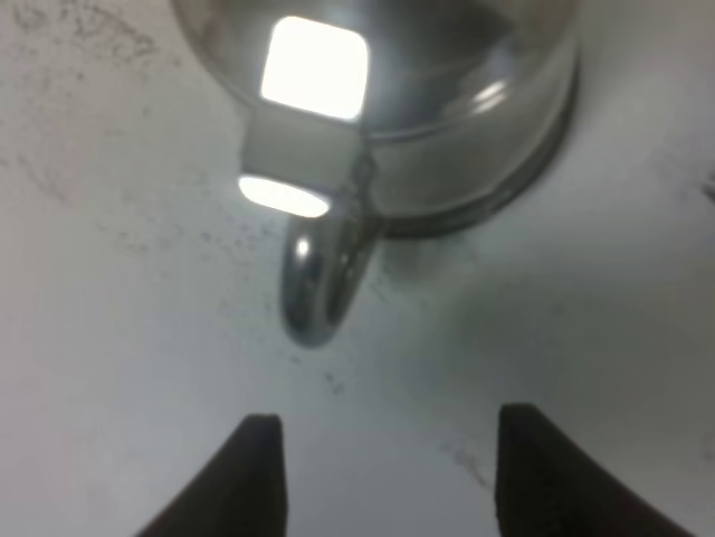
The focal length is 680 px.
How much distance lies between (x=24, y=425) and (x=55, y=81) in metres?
0.109

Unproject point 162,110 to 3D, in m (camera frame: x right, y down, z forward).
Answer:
(-0.061, -0.050, 0.212)

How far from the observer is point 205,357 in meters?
0.207

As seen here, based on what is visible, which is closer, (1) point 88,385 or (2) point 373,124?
(2) point 373,124

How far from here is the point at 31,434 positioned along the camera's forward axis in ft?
0.705

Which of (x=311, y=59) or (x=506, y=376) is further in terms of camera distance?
(x=506, y=376)

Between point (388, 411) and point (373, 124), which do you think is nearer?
point (373, 124)

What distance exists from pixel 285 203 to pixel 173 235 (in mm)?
107

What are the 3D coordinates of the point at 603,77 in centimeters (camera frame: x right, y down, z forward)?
(6.9, -5.4, 19.4)

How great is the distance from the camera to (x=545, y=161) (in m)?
0.195

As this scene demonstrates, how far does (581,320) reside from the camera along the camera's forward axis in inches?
7.61

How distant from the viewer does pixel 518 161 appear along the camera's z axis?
175mm

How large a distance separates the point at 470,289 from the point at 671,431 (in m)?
0.067

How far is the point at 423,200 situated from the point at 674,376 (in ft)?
0.286

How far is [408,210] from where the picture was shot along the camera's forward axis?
17.5 cm

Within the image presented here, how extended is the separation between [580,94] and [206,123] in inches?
4.37

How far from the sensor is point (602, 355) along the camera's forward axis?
0.630 feet

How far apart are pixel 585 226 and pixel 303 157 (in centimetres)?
11.2

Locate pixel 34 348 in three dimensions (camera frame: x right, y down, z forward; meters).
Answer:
(-0.102, 0.025, 0.216)

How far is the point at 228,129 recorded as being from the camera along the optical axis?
20.9cm

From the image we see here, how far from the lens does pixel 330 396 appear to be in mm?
202
